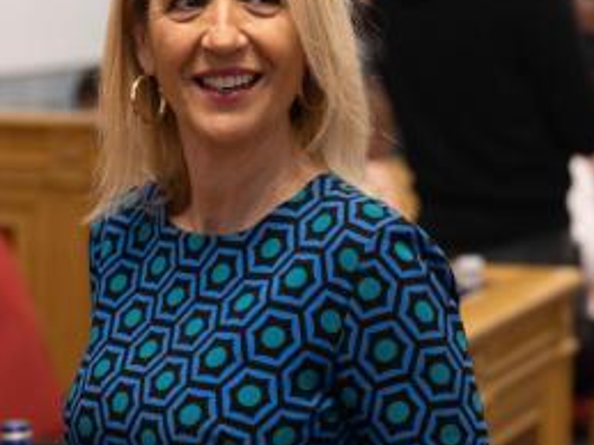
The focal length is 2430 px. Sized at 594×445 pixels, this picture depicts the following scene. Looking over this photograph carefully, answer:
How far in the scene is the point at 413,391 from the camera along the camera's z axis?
77.6 inches

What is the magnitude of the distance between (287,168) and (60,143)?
189 inches

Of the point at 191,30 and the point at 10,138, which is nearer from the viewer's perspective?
the point at 191,30

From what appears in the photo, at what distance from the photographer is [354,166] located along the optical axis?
2.14 meters

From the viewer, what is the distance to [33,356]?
5351 mm

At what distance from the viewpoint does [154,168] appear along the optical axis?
223 centimetres

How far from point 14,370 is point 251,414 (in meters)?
3.35

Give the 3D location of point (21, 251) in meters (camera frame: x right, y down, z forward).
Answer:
(-0.78, 0.08, 6.93)

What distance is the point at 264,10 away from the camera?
2066mm

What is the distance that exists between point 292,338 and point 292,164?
188 mm

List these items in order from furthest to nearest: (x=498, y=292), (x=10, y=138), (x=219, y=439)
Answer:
1. (x=10, y=138)
2. (x=498, y=292)
3. (x=219, y=439)

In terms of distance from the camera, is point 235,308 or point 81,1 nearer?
point 235,308

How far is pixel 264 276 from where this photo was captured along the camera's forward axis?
2037 mm

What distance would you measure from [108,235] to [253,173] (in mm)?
186

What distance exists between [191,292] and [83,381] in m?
0.13

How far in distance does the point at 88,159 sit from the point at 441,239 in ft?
5.05

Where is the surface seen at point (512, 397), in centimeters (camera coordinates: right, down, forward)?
(44, 36, 495)

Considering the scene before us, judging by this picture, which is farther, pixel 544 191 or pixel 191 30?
pixel 544 191

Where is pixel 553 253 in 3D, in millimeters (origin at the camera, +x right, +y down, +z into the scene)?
(593, 72, 5598)

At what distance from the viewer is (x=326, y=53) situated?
208 centimetres

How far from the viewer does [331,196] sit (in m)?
2.07

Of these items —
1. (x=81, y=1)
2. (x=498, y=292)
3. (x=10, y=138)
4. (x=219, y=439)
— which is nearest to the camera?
(x=219, y=439)

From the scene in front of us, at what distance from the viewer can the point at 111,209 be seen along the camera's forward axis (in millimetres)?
2245
